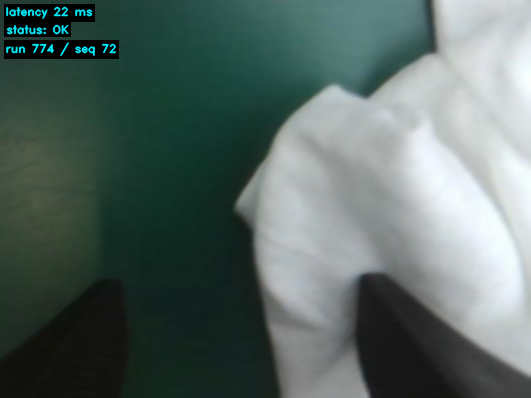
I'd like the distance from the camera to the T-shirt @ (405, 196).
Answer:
10.9 cm.
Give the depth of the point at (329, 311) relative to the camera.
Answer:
12.1 cm.
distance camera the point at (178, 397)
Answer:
14.1 cm.
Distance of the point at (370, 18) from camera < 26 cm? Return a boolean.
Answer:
True
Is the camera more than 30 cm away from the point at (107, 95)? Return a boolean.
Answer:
False
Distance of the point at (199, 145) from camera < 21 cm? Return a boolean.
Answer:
True
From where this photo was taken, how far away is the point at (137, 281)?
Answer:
13.1 cm.
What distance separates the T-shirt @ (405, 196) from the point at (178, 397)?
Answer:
8.3 cm.
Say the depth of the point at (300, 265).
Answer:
11.8 cm.
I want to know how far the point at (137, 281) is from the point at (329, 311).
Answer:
4.9 cm.
